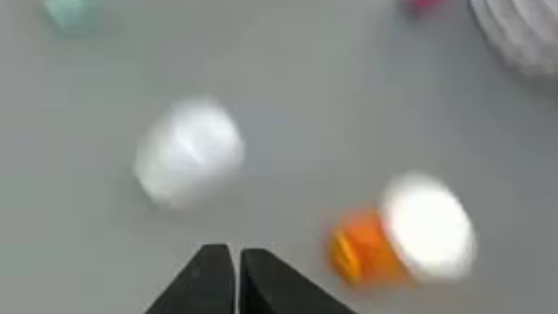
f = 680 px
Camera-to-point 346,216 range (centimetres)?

39.6 centimetres

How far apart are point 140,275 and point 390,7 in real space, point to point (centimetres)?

24.9 centimetres

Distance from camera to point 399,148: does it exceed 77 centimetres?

no

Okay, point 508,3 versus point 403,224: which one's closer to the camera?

point 403,224

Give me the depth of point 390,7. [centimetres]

46.3 centimetres

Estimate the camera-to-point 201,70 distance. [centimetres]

38.1 centimetres

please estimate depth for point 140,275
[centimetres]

32.8 centimetres

